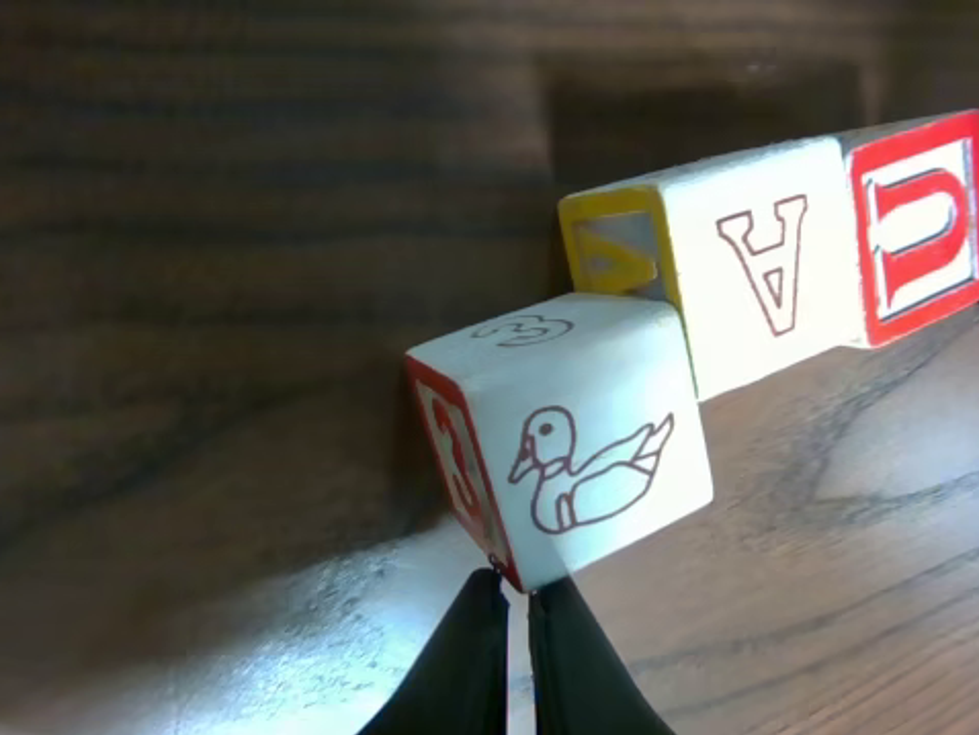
How far must you still advance to be level with the block seen at (760, 269)? Give it in cm. Reply in plain English. Answer: Something like 1.4cm.
How far left/right must the TCP travel to sit in line with the block seen at (760, 269)? Give it in cm. Reply in plain English. Answer: Just about 3.3cm to the right.
